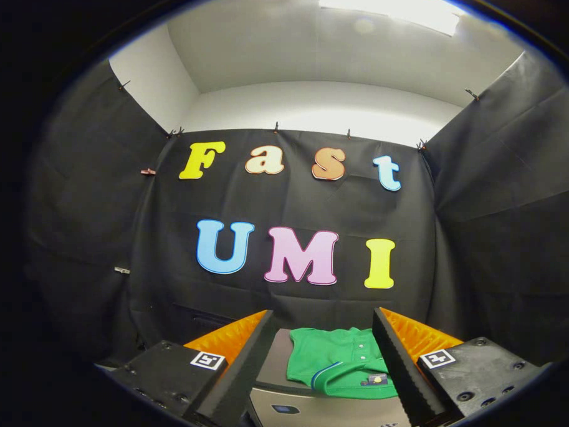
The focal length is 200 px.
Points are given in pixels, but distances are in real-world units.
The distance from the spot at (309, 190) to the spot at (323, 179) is 115 mm.
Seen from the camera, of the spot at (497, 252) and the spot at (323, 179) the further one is the spot at (323, 179).
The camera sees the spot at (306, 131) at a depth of 1338 mm.
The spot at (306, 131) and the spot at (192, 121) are 1510 mm apart.
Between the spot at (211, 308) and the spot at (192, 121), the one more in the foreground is the spot at (211, 308).
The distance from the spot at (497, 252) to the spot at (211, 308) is 1374 mm.
